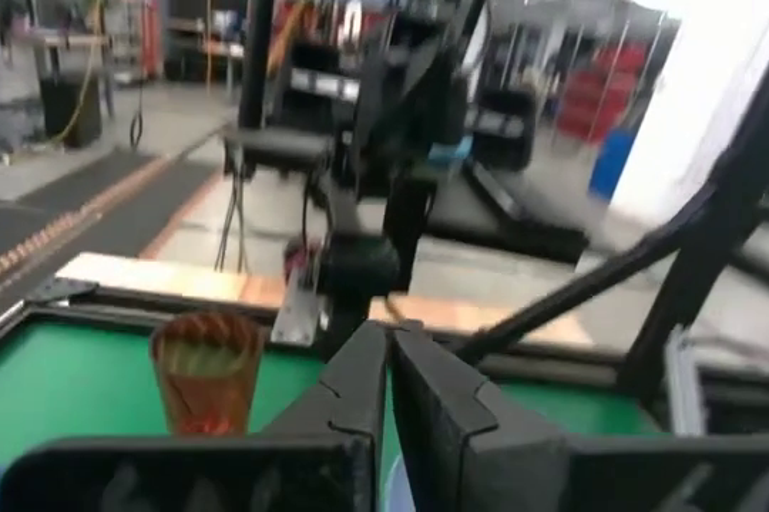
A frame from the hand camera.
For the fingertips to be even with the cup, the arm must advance 18 centimetres.
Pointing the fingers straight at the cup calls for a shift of 12 centimetres left and 14 centimetres down.
